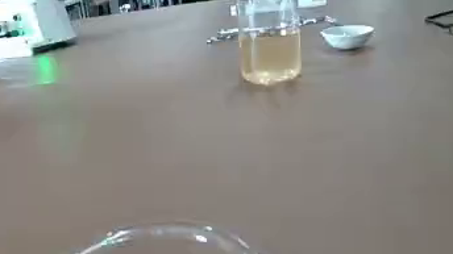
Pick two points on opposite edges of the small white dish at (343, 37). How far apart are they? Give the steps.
Physical size ~ 5.9 cm
Opposite edges: (323, 37), (369, 37)
Apparent size = 369 - 323 = 46 px
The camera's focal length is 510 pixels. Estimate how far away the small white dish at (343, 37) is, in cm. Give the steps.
Distance from the camera = focal length * physical size / apparent size = 510 * 5.9 / 46 = 65.4 cm
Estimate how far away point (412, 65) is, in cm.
57.7
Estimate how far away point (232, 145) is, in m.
0.416
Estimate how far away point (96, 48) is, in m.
1.036
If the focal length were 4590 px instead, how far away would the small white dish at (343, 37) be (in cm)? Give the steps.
Distance from the camera = focal length * physical size / apparent size = 4590 * 5.9 / 46 = 588.7 cm
